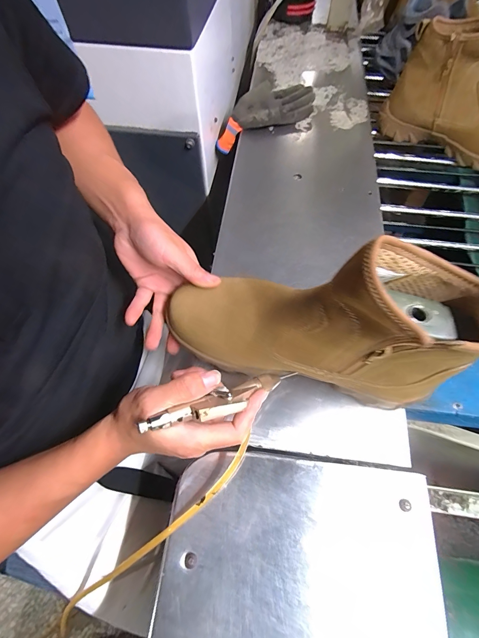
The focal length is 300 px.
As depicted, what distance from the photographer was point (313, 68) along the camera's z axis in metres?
0.69

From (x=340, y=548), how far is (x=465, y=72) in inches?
27.30

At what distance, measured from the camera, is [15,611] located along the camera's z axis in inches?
31.54

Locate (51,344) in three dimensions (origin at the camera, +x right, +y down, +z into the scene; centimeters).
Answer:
(-16.2, 2.2, 26.2)

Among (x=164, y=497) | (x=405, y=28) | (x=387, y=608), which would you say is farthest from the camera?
(x=405, y=28)

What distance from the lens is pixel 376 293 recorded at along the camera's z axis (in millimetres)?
181

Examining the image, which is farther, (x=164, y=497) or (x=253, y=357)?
(x=164, y=497)

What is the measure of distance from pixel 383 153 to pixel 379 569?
655 mm

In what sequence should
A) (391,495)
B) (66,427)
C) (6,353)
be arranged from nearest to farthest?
(6,353) < (391,495) < (66,427)

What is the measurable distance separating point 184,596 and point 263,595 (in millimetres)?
65

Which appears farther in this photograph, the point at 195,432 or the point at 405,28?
the point at 405,28

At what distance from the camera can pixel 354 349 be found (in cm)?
24.7

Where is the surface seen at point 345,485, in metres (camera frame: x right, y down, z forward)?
(0.103, 0.161, 0.295)

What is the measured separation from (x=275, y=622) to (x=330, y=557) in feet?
0.22

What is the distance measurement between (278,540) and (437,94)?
718mm

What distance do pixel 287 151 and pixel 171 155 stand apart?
0.678 feet

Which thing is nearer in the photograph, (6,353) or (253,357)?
(6,353)

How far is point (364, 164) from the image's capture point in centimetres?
52.4

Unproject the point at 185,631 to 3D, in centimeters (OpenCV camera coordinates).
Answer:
(-4.3, 25.0, 24.4)

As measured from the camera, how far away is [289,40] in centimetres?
76.8

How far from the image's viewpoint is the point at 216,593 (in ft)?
0.83

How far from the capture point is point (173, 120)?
51.7 cm

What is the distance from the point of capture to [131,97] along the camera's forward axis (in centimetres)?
52.2
